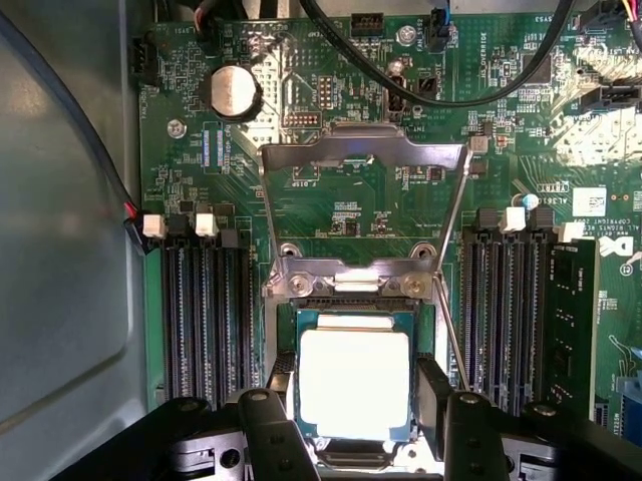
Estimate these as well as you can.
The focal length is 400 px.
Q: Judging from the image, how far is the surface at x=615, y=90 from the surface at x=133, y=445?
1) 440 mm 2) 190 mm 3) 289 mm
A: 2
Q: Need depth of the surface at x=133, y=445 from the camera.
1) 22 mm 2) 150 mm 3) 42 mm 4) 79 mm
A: 4
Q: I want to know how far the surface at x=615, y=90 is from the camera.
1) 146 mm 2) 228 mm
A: 1
